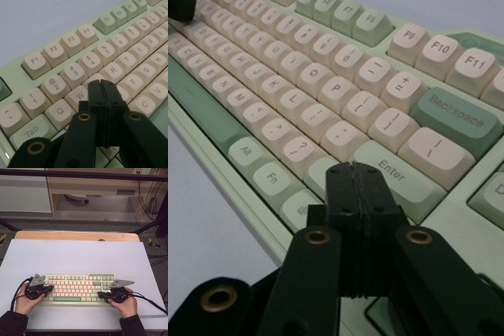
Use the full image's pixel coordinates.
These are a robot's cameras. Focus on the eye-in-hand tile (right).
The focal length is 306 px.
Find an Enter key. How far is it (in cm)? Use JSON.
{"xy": [398, 179], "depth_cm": 12.3}
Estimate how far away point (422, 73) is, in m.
0.153
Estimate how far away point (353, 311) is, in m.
0.100
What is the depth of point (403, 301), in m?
0.065
